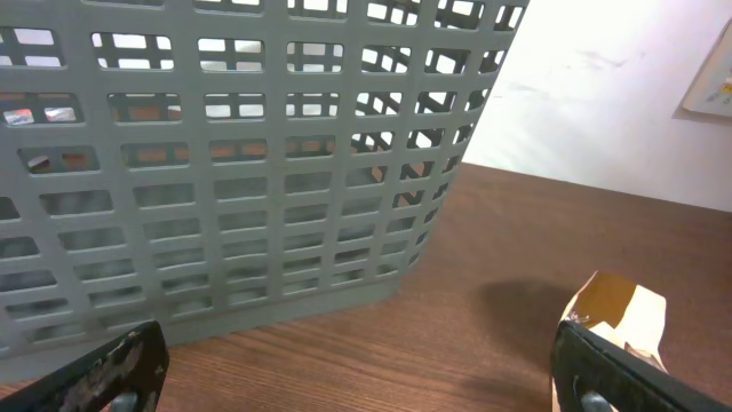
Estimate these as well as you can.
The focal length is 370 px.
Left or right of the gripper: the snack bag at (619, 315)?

right

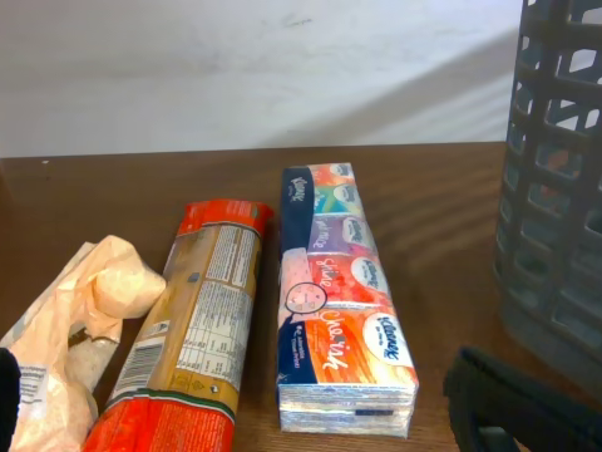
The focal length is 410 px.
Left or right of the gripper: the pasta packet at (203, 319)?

left

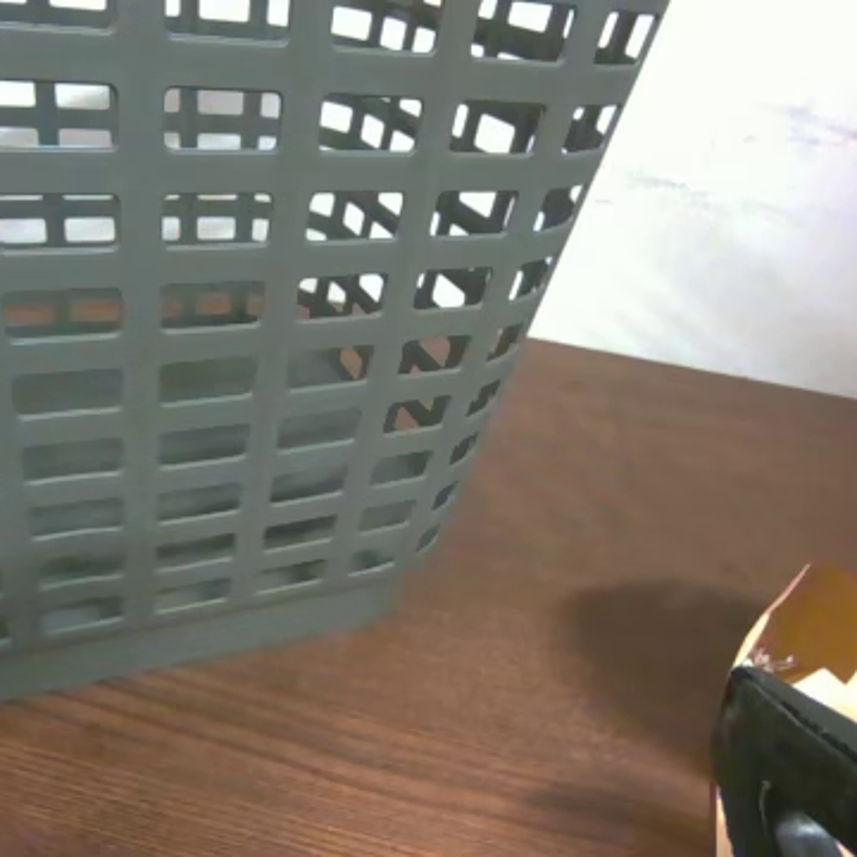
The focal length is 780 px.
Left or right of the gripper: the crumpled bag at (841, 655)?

right

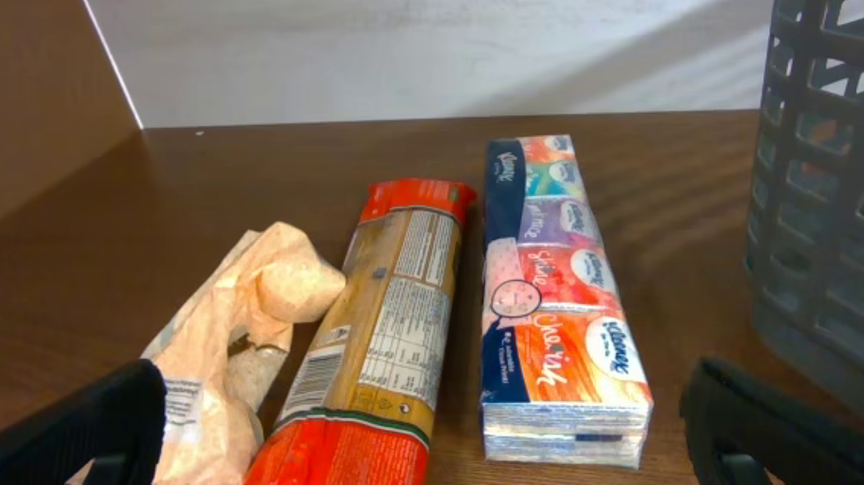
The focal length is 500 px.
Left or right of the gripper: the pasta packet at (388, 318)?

left

